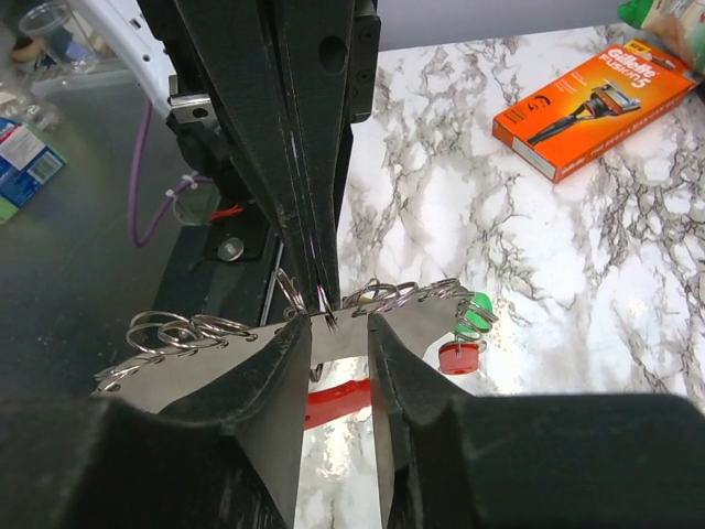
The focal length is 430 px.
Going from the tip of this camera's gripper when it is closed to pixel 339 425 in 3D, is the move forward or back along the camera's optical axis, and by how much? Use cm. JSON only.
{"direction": "forward", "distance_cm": 21.4}

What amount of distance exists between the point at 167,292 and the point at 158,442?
0.466 m

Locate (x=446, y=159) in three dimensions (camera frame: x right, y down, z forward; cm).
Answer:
(10.4, -12.2, 49.1)

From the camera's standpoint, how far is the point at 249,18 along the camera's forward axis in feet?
0.351

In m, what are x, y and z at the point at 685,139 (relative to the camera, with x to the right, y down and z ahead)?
(0.339, -0.131, 0.439)

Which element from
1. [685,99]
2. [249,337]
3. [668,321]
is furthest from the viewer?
[685,99]

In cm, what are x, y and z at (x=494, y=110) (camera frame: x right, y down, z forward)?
(16.6, -18.7, 51.6)

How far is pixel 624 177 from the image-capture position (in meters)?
0.430

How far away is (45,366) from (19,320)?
0.085m

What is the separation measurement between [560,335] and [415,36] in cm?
47.7

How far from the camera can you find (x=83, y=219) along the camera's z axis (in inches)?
22.12

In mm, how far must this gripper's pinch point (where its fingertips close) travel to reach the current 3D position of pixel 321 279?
17

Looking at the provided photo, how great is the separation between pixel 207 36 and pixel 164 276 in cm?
42.1

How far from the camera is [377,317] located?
0.138 meters

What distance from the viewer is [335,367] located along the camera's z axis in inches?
15.38

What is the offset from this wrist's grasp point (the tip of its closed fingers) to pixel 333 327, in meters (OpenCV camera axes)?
(-0.002, 0.003, 0.013)

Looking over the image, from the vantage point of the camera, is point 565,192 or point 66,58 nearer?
point 565,192

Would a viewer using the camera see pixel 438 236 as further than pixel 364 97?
Yes

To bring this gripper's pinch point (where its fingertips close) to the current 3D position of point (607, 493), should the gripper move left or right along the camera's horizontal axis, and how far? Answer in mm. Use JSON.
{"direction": "right", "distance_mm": 23}

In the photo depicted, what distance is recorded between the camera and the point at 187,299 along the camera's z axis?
0.460 m

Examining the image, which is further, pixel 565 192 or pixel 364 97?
pixel 565 192

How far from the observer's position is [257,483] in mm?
68

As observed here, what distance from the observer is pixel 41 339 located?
474mm

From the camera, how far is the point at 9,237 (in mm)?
575

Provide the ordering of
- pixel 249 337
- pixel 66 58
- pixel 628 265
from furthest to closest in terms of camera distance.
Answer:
pixel 66 58
pixel 628 265
pixel 249 337

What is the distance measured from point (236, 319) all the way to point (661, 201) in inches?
16.94

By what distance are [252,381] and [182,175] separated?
540mm
